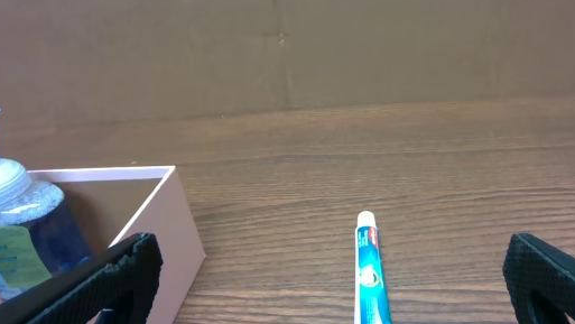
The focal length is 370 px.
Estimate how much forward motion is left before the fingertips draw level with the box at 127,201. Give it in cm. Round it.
About 19 cm along the axis.
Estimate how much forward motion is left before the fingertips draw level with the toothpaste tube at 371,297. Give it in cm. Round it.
About 12 cm along the axis.
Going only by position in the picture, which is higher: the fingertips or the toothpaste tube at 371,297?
The fingertips are higher in the picture.
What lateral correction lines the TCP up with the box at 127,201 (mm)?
About 182 mm to the left.
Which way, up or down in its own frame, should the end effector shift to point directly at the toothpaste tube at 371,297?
It's down in the gripper's frame.
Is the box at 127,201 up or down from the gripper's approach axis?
Shift down.
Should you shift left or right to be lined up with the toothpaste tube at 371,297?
right
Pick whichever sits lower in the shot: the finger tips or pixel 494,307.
In the shot, pixel 494,307 appears lower than the finger tips.
